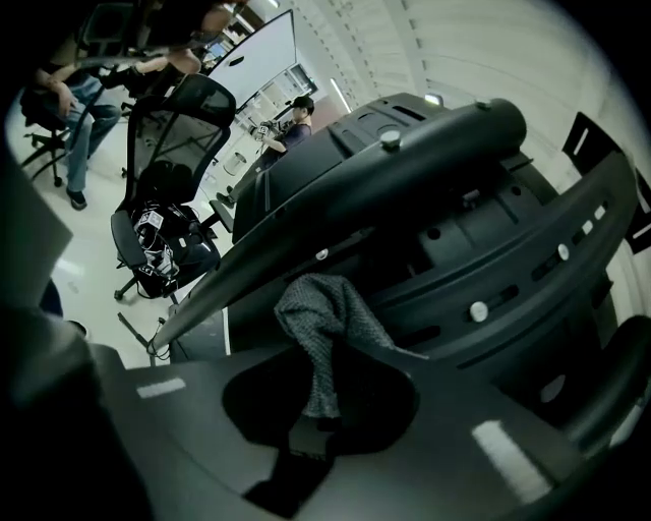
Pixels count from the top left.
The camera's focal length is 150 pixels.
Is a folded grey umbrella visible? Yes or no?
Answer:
No
